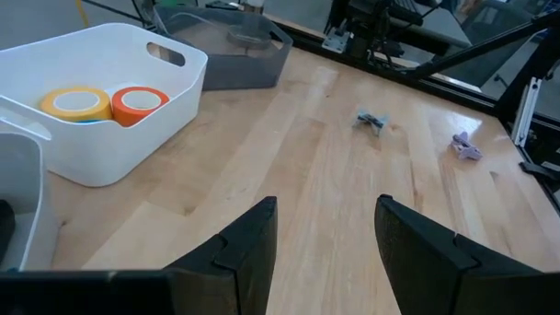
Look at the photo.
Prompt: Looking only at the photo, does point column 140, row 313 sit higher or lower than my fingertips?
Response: Lower.

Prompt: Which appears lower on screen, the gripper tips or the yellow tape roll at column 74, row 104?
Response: The gripper tips.

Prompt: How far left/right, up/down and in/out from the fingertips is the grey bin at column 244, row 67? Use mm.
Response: 92mm to the left; 24mm up; 375mm forward.

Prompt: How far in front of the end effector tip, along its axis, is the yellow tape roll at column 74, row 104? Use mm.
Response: 214mm.

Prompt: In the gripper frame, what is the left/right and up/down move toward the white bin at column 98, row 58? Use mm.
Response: 257mm to the left; 42mm up.

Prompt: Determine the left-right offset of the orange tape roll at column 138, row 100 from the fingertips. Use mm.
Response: 195mm to the left.

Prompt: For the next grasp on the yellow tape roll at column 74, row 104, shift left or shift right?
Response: Left.

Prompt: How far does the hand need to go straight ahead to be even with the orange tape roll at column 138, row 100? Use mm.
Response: 247mm.

